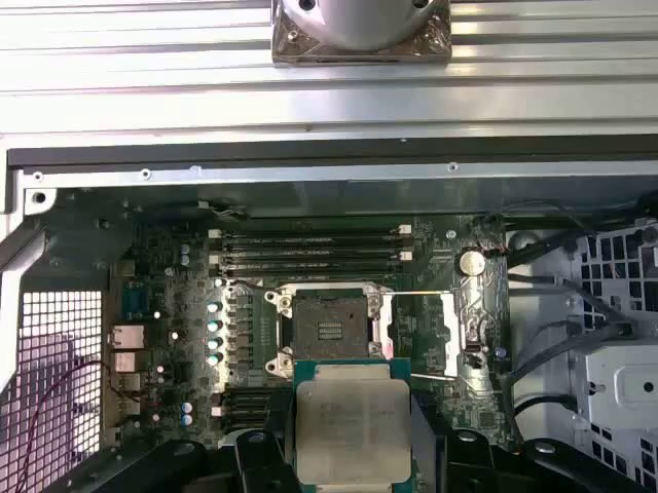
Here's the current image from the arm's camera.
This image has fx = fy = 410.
* **the point at [159, 196] vs the cpu cover at [427, 331] nearer:** the point at [159, 196]
* **the point at [283, 47] depth value:** 35.7 centimetres
* **more distant of the point at [582, 367] / the point at [598, 291]:** the point at [598, 291]
* **lens-to-point at [563, 408] distance:** 32.9 centimetres
* **dist the point at [283, 47] to the cpu cover at [427, 331]:** 27.2 centimetres
* **the point at [393, 325] distance to camera:** 32.2 centimetres
